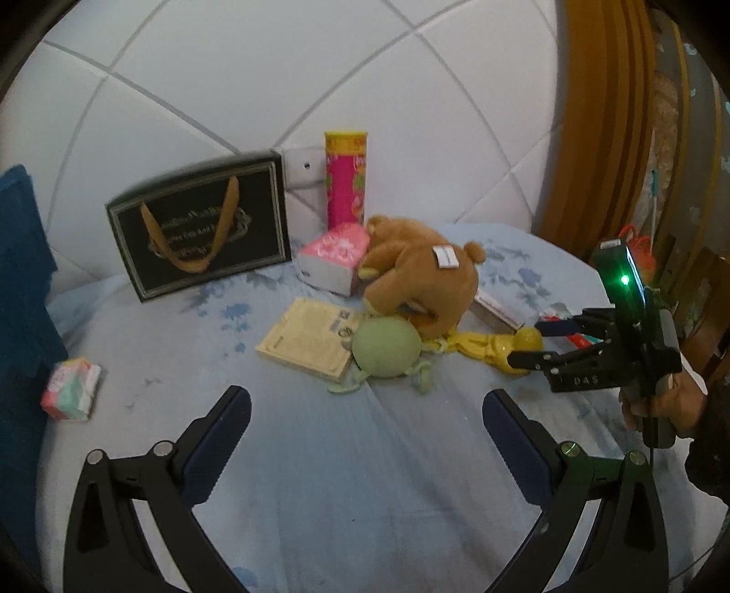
(1) Give the depth of point (307, 148) relative to the camera. (Unit: cm)
Solution: 44.9
(2) hey which is further back, point (367, 417) or point (316, 189)
Solution: point (316, 189)
(3) How far away from the viewer does point (331, 252) sit? (Unit: cm)
Solution: 36.2
